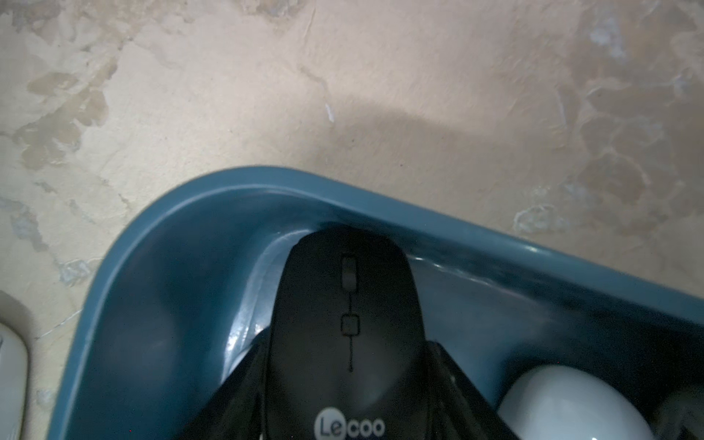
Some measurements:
Compute the lateral displacement of the boxed white mouse at (564, 400) from the center of the fingertips.
A) right by 88 millimetres B) left by 88 millimetres
=> A)
Give the two-axis move, ignoring depth, that centers the gripper on the storage box at (152, 267).
A) right by 62 millimetres, up by 41 millimetres B) left by 62 millimetres, down by 41 millimetres C) right by 62 millimetres, down by 41 millimetres D) left by 62 millimetres, up by 41 millimetres
=> D)
up or down in the picture so the gripper points at the black mouse at (343, 290)
A) down B) up
=> B)
How far should you strafe to line up with the black mouse at (343, 290)? Answer in millimetres.
=> Left by 2 millimetres.
